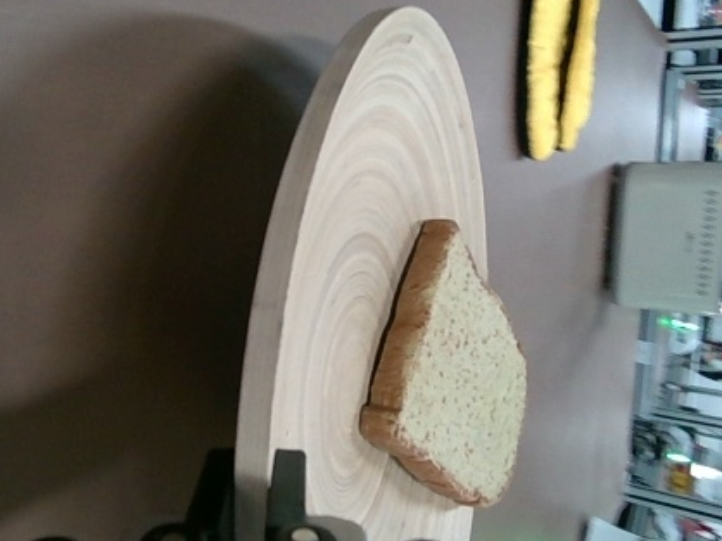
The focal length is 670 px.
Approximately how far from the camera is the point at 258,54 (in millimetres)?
267

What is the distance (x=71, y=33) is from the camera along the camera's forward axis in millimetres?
186

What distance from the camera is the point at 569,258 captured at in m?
0.874

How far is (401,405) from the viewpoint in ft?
0.860

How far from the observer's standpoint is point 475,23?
0.493 metres

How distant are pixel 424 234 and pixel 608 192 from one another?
2.980 ft

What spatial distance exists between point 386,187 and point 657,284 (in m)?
1.009

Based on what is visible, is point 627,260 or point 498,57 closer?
point 498,57

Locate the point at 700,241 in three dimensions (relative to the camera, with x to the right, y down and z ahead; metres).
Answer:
(0.531, -0.047, 1.104)

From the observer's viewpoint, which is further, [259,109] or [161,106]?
[259,109]

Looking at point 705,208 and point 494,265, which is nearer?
point 494,265

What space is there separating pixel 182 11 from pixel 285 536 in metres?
0.181

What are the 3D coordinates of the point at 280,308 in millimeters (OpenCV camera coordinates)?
(-18, 9, 151)

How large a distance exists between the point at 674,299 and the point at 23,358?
1.132 metres

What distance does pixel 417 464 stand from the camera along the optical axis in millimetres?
288

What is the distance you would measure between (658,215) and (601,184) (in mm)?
140

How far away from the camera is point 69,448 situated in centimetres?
19.9

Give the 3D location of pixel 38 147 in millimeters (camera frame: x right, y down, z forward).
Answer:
(-91, -35, 180)

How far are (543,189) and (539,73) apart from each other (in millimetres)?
147

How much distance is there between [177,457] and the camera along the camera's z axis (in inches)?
9.60

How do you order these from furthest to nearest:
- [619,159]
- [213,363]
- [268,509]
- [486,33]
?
1. [619,159]
2. [486,33]
3. [213,363]
4. [268,509]

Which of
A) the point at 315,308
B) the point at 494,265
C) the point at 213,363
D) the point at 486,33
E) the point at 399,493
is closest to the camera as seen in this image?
the point at 315,308

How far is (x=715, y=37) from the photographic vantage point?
5.227 ft
